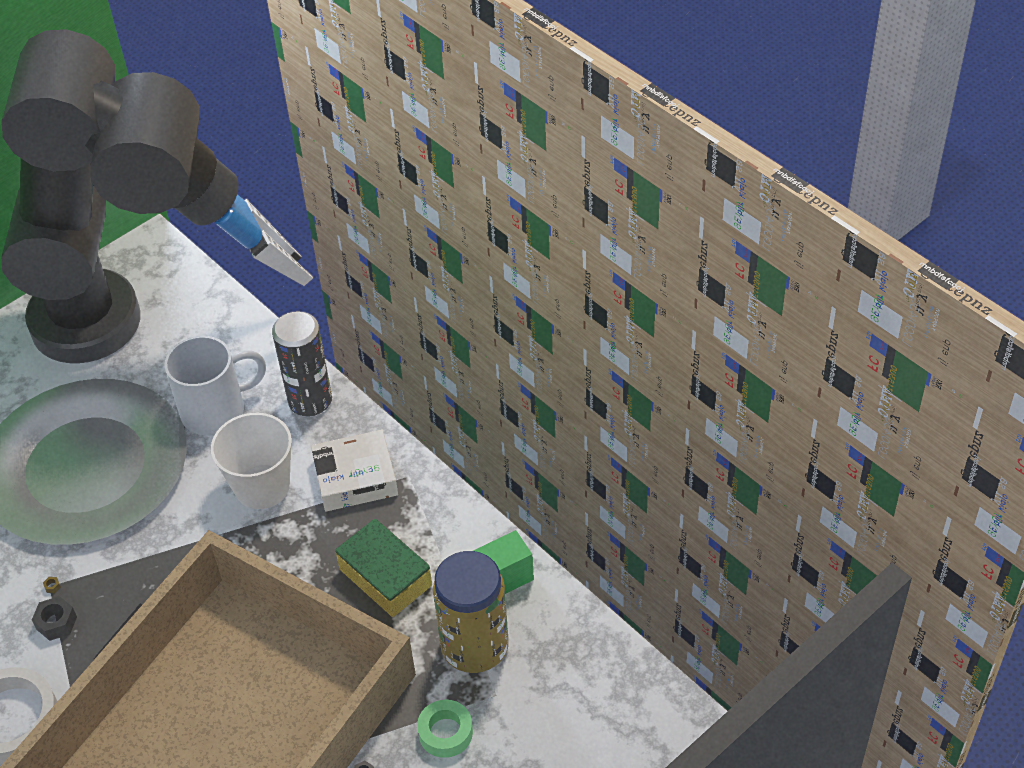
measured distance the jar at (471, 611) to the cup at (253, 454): 0.4 meters
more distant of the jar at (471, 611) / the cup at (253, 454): The cup
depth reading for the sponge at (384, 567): 1.8 meters
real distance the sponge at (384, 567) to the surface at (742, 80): 2.3 meters
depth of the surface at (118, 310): 2.0 meters
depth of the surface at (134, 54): 3.9 meters
